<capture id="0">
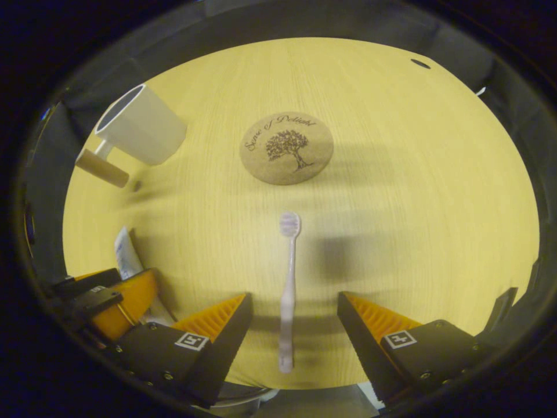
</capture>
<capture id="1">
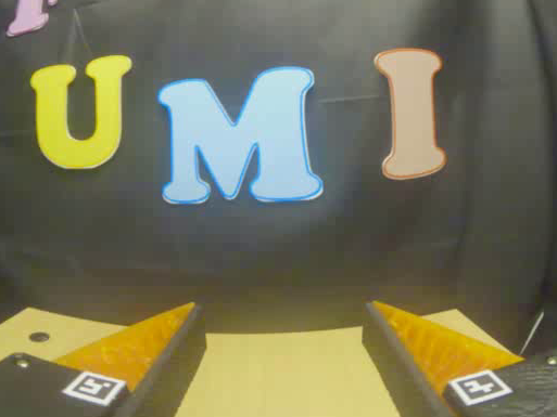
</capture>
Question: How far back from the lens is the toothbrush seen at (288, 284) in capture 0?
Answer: 0.148 meters.

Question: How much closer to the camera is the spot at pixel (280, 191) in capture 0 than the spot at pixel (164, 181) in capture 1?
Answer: 0.583 meters.

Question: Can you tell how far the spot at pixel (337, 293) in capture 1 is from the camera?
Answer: 0.801 meters.

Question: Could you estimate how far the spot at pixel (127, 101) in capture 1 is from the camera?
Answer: 0.731 meters.

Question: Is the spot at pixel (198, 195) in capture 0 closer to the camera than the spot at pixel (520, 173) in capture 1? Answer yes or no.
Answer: Yes.

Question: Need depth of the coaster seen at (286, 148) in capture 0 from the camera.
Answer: 0.178 meters.

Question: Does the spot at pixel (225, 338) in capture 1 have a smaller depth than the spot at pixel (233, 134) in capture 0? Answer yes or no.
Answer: No.

